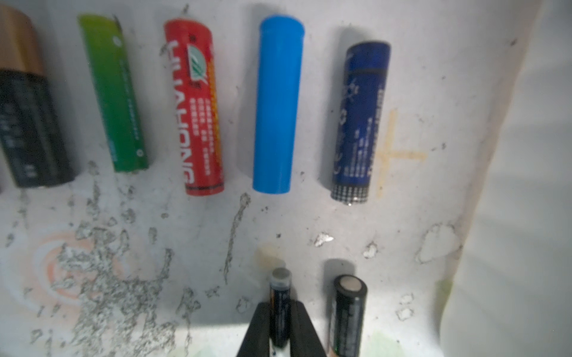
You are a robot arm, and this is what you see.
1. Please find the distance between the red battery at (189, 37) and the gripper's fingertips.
Roughly 101 millimeters.
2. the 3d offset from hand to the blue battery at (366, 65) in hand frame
Right 26 millimeters, up 92 millimeters, forward 7 millimeters.
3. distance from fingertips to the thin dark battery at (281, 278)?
Roughly 18 millimeters.
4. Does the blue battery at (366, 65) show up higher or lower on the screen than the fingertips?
Higher.
